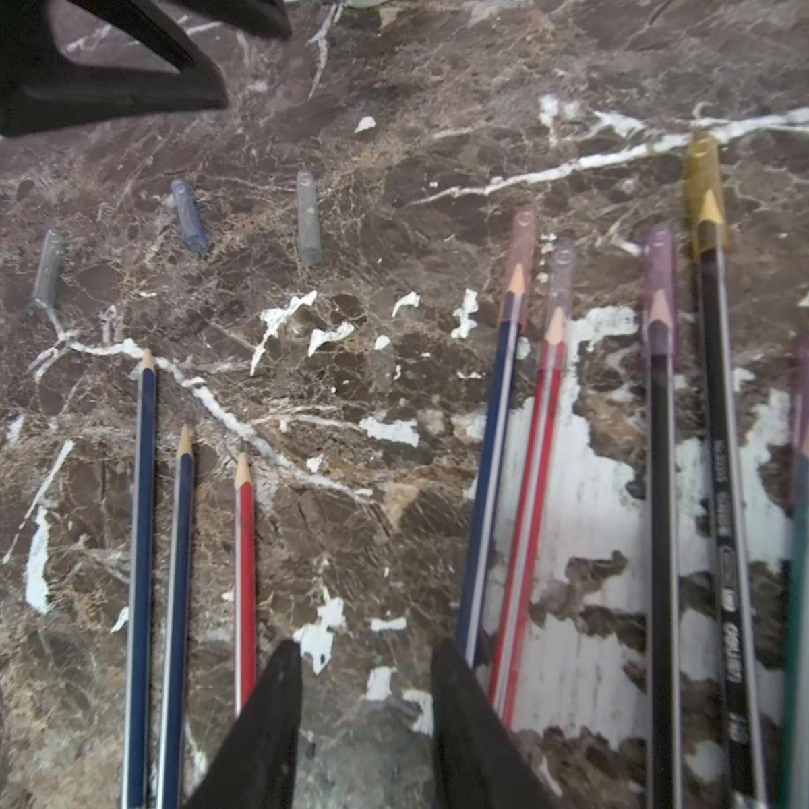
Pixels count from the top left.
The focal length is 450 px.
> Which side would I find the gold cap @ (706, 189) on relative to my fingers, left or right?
Right.
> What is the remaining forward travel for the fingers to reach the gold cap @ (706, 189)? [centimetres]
10.9 centimetres.
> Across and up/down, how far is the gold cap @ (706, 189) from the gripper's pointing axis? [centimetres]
Right 11.7 centimetres, up 8.1 centimetres.
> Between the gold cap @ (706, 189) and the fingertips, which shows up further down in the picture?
The fingertips.
